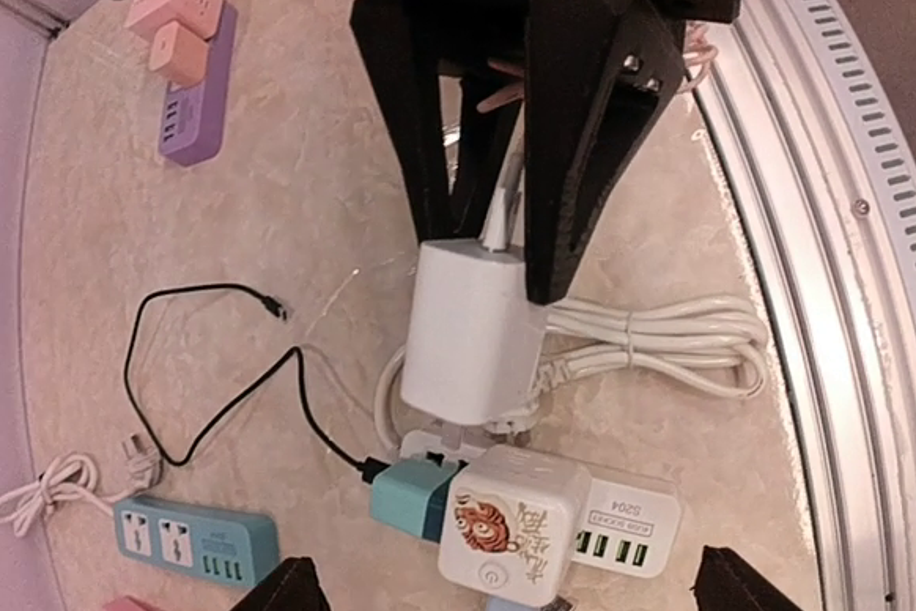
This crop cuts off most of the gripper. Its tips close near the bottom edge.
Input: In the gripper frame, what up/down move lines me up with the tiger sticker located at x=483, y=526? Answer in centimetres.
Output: down: 9.8
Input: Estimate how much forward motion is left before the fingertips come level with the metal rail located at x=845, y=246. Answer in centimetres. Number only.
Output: 20.9
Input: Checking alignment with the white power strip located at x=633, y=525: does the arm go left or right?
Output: right
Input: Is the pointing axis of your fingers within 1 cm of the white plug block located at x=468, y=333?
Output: no
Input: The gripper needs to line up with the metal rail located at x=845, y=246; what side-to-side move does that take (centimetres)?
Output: right: 20.5
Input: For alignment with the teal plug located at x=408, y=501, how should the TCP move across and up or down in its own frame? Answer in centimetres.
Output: left: 4.5, then down: 11.0
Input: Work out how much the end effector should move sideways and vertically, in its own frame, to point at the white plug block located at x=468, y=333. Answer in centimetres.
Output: left: 0.9, then up: 2.4
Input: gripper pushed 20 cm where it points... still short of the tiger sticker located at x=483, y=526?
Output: no
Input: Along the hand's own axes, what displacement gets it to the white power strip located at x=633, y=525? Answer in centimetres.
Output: right: 6.9, then down: 13.3, then forward: 13.2
